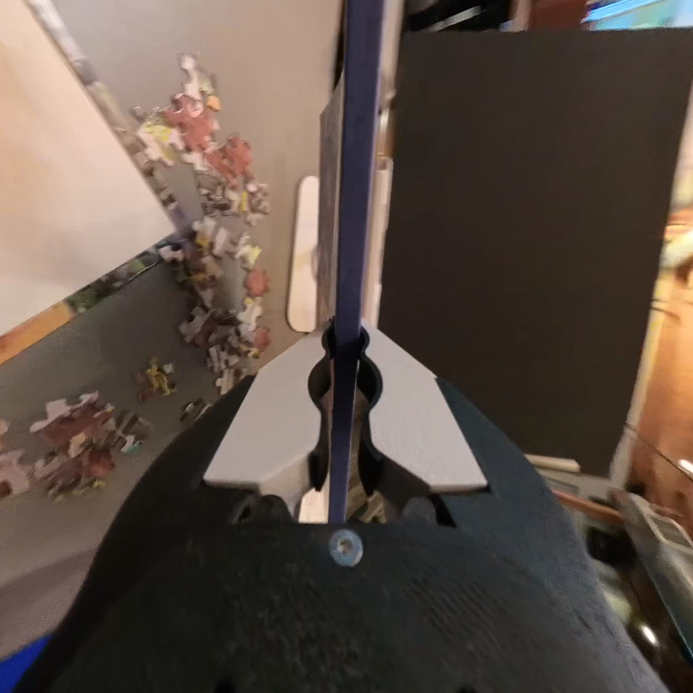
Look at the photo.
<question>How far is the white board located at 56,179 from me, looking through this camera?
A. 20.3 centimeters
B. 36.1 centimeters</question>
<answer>A.</answer>
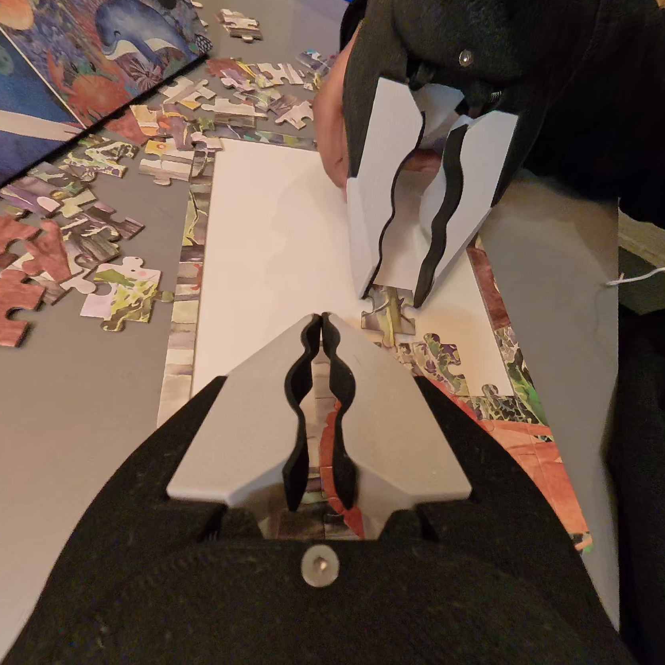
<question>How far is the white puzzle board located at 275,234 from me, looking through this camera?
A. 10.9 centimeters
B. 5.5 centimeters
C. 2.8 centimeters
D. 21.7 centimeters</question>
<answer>D.</answer>
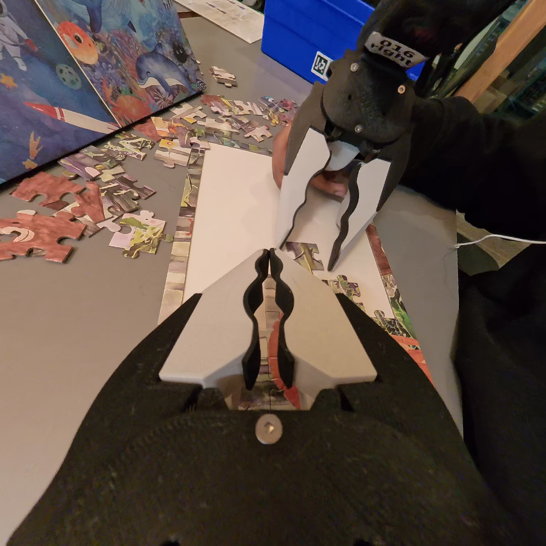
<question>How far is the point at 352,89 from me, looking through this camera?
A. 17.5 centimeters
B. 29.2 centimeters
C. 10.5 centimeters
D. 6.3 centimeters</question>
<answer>A.</answer>
